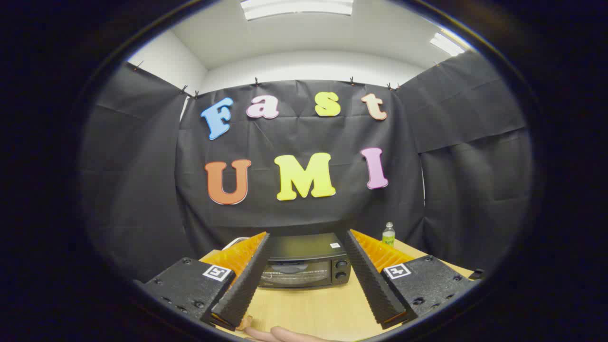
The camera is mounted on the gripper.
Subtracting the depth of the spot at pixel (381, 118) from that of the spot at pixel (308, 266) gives -0.698 metres.
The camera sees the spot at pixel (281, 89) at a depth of 1.083 metres.
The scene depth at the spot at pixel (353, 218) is 0.895 metres.
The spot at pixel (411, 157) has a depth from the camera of 1.017 metres.
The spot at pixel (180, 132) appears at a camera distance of 0.845 metres.
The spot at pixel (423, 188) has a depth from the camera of 0.969 metres.
